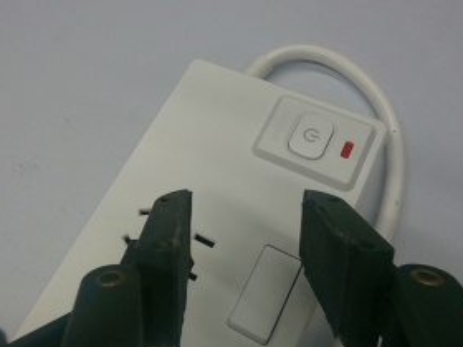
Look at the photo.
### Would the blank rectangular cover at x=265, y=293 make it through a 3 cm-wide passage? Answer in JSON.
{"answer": true}

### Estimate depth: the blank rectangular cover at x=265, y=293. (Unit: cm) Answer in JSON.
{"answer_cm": 11.5}

